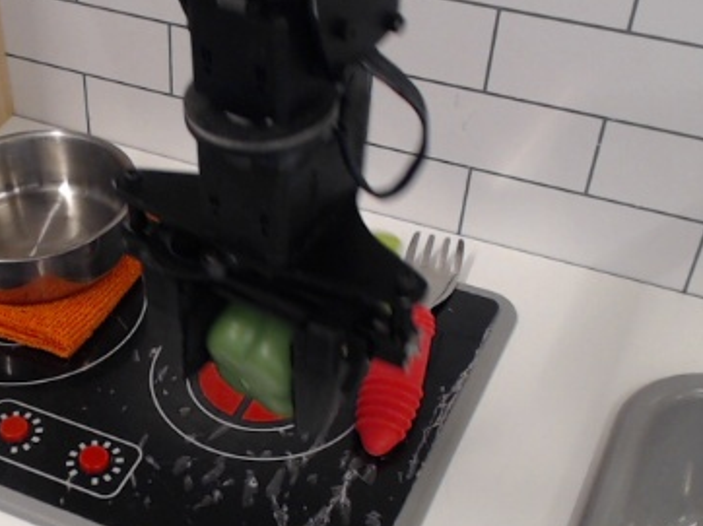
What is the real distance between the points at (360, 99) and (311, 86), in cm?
3.3
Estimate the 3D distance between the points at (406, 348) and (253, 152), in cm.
7.4
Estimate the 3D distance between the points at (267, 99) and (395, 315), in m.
0.072
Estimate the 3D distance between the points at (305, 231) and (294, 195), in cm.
1.9
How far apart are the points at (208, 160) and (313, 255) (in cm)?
4.1
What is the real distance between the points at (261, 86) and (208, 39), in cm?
1.7
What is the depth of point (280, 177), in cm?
30.2
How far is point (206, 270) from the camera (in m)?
0.356
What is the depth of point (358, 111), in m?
0.322
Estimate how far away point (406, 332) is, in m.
0.327
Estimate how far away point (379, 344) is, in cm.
33.1
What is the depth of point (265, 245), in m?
0.322
